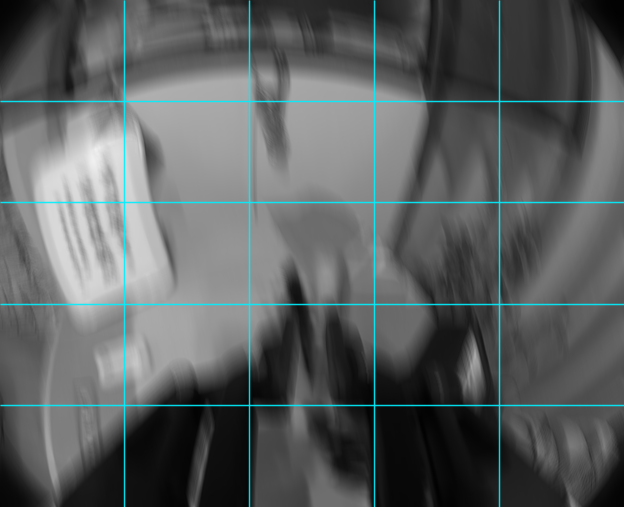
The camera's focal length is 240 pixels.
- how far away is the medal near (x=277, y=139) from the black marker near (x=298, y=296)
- 49.1 cm
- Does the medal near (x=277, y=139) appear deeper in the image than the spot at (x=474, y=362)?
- Yes
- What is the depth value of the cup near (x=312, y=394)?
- 21.3 cm
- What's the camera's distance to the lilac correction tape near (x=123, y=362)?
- 18.4 cm
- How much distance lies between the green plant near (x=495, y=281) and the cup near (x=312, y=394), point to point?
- 54.5 cm
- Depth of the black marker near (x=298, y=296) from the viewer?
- 15.5 cm
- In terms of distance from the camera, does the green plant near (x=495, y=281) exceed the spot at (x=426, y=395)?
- Yes
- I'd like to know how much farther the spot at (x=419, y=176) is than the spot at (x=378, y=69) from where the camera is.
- 27.8 cm
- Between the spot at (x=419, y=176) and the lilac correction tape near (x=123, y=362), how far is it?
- 94.6 cm
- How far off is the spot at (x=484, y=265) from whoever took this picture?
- 59.2 cm
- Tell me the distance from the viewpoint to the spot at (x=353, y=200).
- 75.4 cm
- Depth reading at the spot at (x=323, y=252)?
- 38.8 cm
